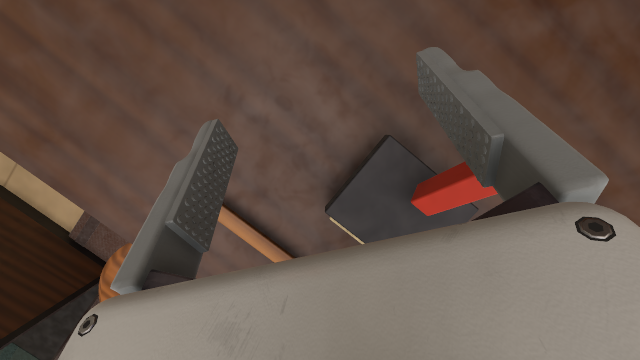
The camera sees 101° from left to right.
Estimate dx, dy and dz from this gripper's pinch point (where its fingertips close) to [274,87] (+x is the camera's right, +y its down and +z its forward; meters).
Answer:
(-0.050, -0.067, 0.162)

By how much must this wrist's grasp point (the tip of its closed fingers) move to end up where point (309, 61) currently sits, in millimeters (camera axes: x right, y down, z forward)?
(-10, -94, 156)

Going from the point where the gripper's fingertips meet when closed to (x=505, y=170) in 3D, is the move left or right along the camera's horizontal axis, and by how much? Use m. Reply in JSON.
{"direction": "right", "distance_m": 0.056}

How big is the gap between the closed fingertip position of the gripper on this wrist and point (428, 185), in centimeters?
15.6

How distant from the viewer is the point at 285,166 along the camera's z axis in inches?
12.57

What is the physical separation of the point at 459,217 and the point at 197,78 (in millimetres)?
334

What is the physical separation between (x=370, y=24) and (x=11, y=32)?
40.6 cm

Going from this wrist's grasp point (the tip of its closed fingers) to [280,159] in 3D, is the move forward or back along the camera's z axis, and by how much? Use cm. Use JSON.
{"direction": "forward", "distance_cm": 17.7}

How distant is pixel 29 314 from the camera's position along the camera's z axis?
1008mm

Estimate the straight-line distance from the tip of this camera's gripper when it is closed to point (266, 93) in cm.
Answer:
18.4

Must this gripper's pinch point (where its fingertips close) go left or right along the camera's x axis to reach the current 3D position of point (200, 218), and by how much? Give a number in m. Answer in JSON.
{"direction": "left", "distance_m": 0.047}

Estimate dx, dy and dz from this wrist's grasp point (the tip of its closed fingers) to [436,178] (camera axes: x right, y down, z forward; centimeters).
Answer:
(11.0, 3.8, 10.4)

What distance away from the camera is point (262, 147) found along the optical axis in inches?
12.43

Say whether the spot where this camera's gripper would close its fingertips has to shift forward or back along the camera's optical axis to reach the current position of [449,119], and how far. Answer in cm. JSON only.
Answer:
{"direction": "back", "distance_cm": 4.0}

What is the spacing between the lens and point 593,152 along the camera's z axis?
305 mm

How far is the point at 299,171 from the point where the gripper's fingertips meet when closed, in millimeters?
183

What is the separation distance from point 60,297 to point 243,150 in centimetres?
139.3

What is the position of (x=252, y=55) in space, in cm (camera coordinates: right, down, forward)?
(-7.6, -14.0, 29.7)

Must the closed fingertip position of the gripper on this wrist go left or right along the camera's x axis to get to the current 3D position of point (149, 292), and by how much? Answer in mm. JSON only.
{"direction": "left", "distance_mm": 36}

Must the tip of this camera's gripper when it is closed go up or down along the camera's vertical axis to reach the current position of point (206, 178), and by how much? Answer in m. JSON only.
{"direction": "down", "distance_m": 0.039}
